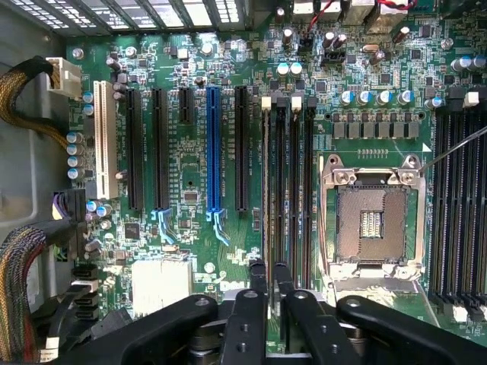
Do you know how wide the empty CPU socket at 373,220 is?
A. 7.5 centimetres
B. 4.9 centimetres
B
Compute the depth of the empty CPU socket at 373,220 in camera coordinates.
A. 22.0 centimetres
B. 32.0 centimetres
A
